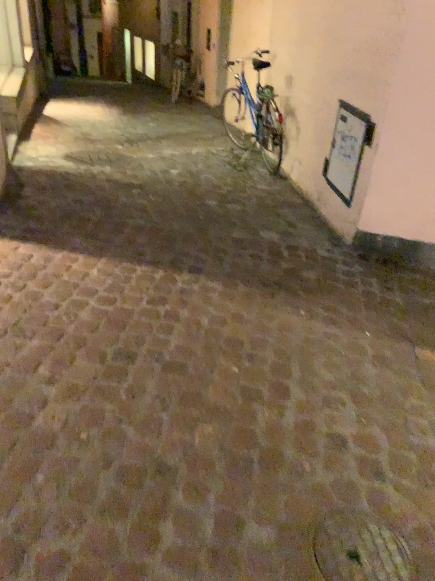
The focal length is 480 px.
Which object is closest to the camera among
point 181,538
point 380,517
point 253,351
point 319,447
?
point 181,538

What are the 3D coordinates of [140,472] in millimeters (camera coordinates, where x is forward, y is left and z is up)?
(1474, 234, -577)

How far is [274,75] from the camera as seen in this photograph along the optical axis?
4.87 m

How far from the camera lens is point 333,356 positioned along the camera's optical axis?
2078 millimetres

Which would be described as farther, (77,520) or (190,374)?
(190,374)

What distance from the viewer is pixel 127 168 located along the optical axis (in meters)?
4.38

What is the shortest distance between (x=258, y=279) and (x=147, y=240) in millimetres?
746

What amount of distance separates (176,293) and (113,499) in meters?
1.16

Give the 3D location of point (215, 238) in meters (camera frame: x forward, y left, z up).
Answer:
(3.00, 0.01, 0.29)

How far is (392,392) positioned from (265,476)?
28.0 inches

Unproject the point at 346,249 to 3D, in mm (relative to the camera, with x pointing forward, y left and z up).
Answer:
(3010, -816, 217)

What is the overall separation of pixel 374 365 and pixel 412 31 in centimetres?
169

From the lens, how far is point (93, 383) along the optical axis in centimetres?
177

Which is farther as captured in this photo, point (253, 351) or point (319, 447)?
point (253, 351)

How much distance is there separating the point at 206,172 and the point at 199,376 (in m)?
2.95

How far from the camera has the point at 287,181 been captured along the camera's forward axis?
425 cm

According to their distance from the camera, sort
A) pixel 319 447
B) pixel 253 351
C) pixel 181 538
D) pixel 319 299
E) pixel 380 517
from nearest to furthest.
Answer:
pixel 181 538, pixel 380 517, pixel 319 447, pixel 253 351, pixel 319 299

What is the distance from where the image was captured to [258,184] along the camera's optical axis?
13.9 ft

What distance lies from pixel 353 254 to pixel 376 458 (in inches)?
61.7

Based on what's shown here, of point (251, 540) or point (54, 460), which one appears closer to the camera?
point (251, 540)

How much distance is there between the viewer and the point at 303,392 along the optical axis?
6.10ft

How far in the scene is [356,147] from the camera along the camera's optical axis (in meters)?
2.92

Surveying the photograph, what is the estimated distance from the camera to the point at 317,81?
11.7 ft
